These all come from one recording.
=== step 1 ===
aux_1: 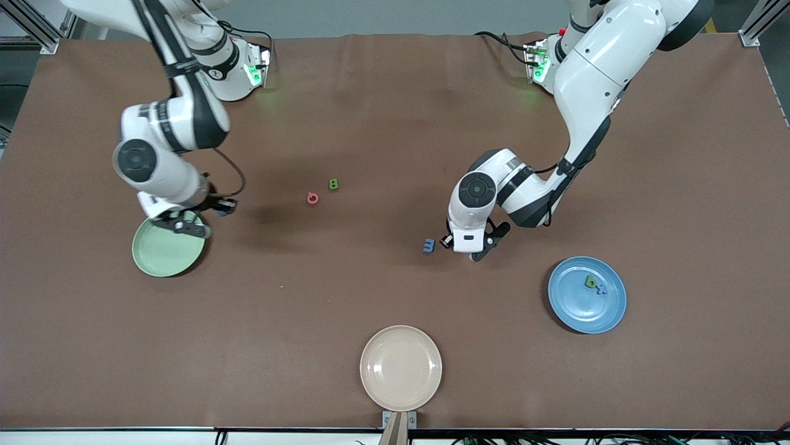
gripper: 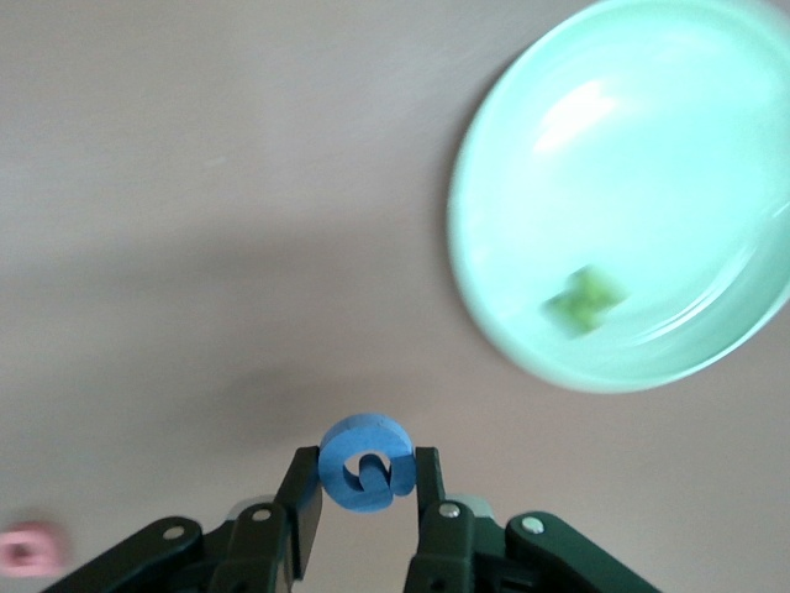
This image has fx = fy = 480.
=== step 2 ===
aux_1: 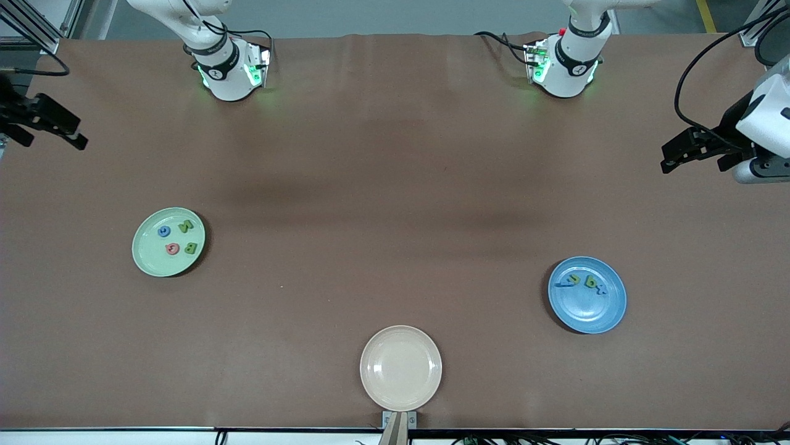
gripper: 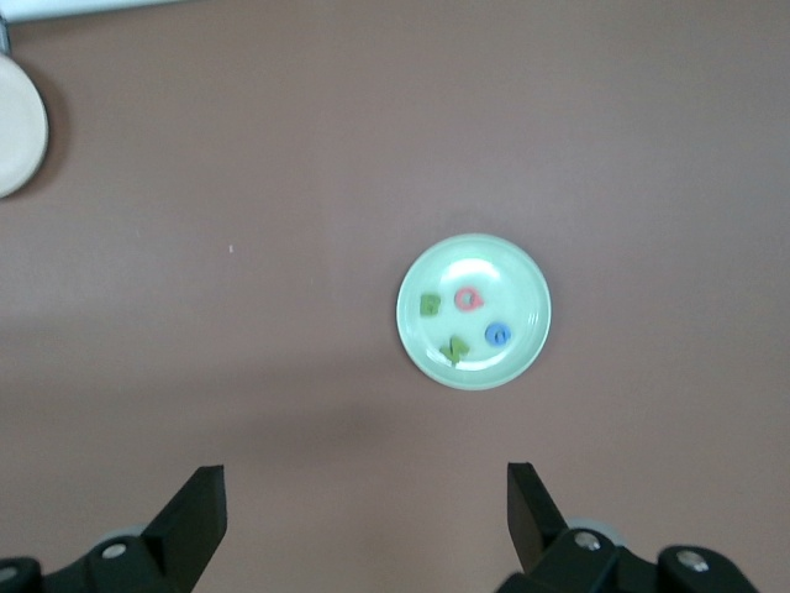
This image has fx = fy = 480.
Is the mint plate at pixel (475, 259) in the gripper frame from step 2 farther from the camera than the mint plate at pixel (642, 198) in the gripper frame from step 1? yes
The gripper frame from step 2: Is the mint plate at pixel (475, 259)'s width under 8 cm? no
